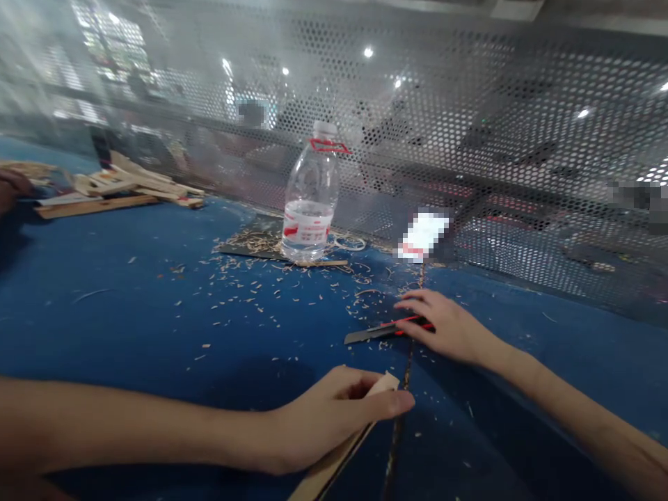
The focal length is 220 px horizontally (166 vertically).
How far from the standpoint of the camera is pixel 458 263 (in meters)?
0.584

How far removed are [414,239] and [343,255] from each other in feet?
0.595

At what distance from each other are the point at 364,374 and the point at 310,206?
1.249ft

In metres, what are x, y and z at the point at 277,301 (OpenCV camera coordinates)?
(-0.093, 0.111, 0.358)

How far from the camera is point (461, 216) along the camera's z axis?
1.532ft

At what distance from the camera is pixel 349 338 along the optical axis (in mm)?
312

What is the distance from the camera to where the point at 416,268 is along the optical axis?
1.691 ft

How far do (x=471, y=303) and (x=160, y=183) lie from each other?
0.944 metres

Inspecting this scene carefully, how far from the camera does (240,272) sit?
1.363 feet

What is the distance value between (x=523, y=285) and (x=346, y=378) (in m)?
0.595

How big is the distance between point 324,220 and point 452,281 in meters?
0.352

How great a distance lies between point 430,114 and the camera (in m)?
2.205

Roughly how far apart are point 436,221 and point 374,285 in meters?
0.256

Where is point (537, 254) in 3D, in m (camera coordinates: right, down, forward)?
(0.747, 0.020, 0.761)

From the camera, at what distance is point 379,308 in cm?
37.5

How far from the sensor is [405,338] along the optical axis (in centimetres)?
32.6

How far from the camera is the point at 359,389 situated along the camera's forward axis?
0.195 m

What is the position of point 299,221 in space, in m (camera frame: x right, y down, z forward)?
(-0.060, -0.067, 0.385)
